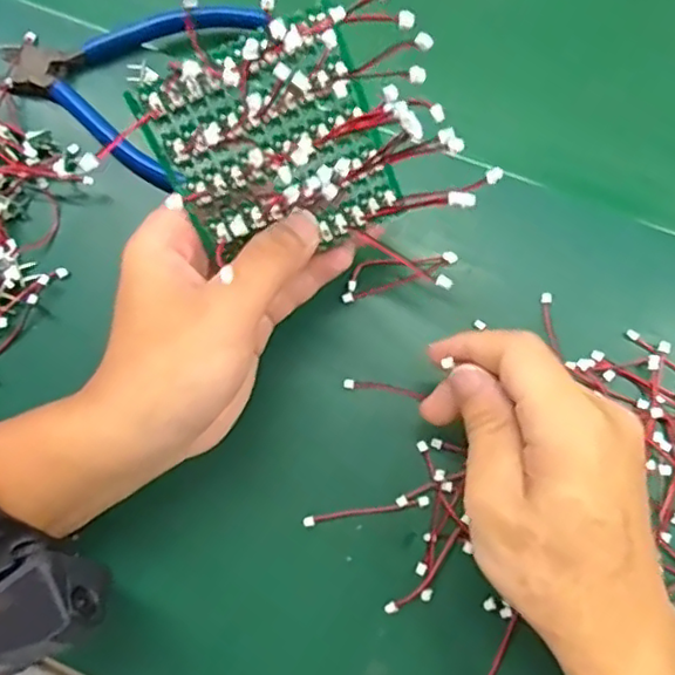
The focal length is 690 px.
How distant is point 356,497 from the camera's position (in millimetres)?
321

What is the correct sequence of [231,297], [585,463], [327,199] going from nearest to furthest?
[585,463] → [231,297] → [327,199]

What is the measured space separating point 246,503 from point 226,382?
8.5 centimetres

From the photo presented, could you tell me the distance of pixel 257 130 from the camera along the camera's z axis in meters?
0.264

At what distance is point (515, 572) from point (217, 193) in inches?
7.01

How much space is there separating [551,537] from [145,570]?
17.7cm

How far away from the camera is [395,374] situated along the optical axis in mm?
332

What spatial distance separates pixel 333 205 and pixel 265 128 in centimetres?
4.1

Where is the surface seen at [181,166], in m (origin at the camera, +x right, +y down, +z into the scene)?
(-0.060, -0.065, 0.265)

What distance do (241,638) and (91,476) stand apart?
0.106 m

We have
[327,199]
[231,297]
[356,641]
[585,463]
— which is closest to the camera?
[585,463]

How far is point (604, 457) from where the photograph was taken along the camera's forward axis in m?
0.231

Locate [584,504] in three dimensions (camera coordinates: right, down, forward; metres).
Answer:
(0.081, 0.055, 0.228)

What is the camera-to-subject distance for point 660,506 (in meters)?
0.310

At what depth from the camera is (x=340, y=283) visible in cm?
33.6

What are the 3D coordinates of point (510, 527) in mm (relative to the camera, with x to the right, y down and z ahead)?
(60, 66, 240)

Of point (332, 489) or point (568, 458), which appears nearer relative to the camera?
point (568, 458)

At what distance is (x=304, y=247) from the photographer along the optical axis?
27.3cm

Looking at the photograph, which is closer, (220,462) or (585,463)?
(585,463)

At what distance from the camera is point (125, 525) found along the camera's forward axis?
0.307m

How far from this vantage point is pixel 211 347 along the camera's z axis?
0.251 meters

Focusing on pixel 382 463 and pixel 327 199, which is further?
pixel 382 463

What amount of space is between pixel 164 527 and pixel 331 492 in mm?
77
